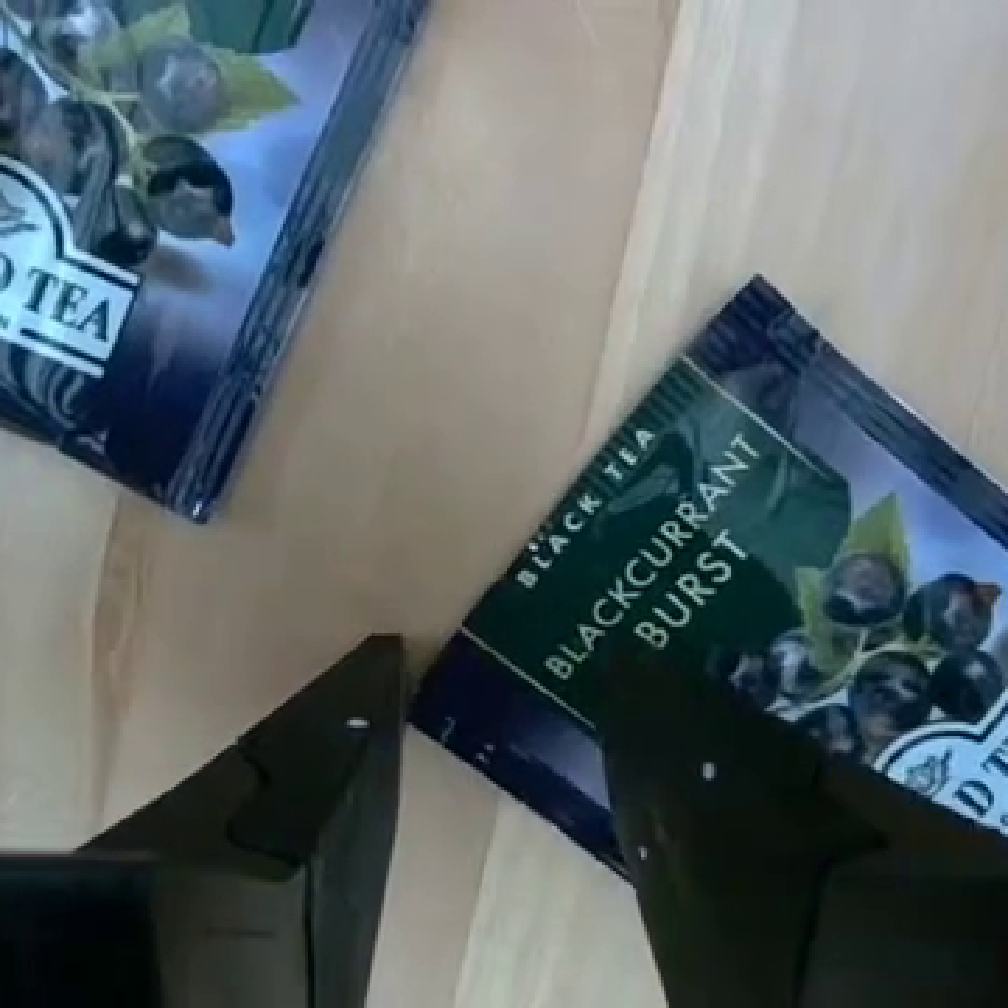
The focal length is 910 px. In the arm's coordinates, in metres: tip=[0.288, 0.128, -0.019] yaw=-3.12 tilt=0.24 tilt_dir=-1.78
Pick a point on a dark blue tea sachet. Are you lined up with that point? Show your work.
Dark blue tea sachet: pixel (838, 645)
Where the gripper would land: (509, 670)
Gap right in the image ≈ 0.032 m
Gap up in the image ≈ 0.006 m
Image right, in the arm's axes = (cos(yaw), sin(yaw)) = (cos(-3.12), sin(-3.12)) = (-1.000, -0.022)
Image up, in the arm's axes = (-sin(yaw), cos(yaw)) = (0.022, -1.000)
Move = gap right × image right + gap up × image up = 0.032 × (-1.000, -0.022) + 0.006 × (0.022, -1.000) = (-0.032, -0.007) m
Target = tip + move = (0.288, 0.128) + (-0.032, -0.007) = (0.256, 0.121) m
Length of the move = √((-0.032)² + (-0.007)²) = 0.033 m
Lined up (within 0.02 m)? 0.033 ≥ 0.02, so no
